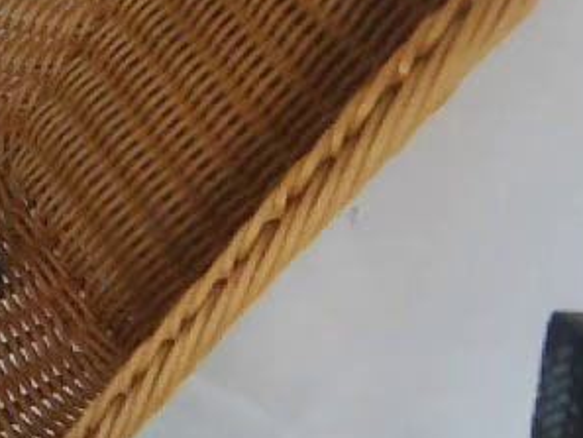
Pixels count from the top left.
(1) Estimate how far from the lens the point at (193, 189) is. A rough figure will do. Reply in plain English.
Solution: The depth is 368 mm.
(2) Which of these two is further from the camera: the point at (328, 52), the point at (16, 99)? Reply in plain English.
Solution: The farther one is the point at (16, 99).
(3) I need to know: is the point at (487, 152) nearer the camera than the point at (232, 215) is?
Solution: yes
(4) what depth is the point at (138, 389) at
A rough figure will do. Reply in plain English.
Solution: 266 mm.
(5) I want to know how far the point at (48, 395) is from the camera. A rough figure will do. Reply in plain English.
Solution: Its depth is about 354 mm.
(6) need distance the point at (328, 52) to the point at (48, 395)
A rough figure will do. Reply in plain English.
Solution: It comes to 157 mm.
